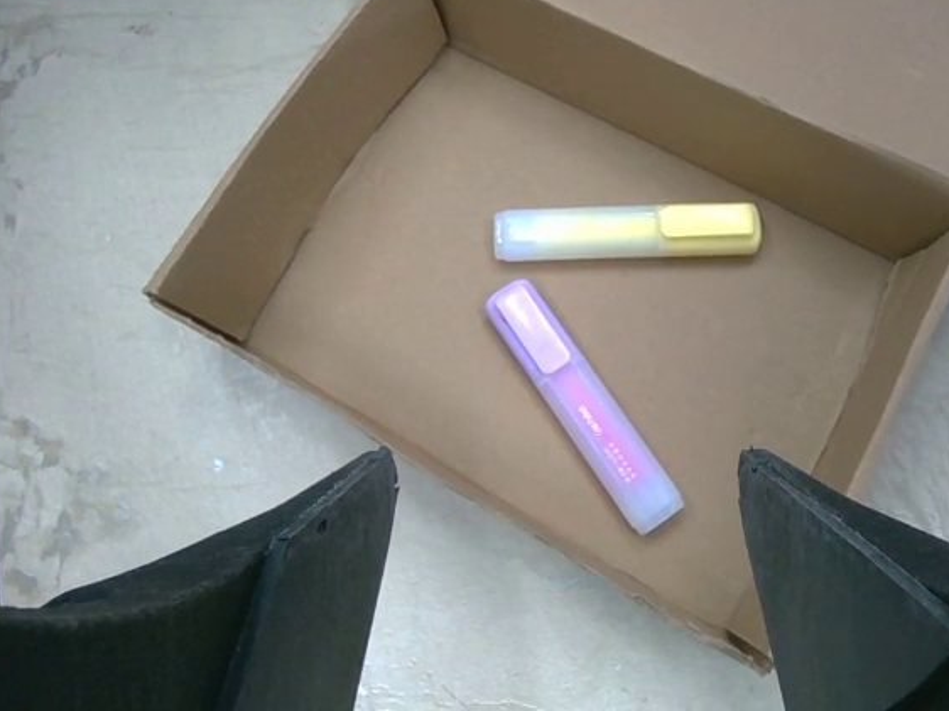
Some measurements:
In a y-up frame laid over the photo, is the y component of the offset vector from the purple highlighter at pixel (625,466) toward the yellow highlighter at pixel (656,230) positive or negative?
positive
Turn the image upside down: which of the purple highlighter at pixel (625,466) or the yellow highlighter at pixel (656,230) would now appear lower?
the yellow highlighter
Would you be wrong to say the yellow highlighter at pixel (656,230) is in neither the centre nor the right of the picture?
yes
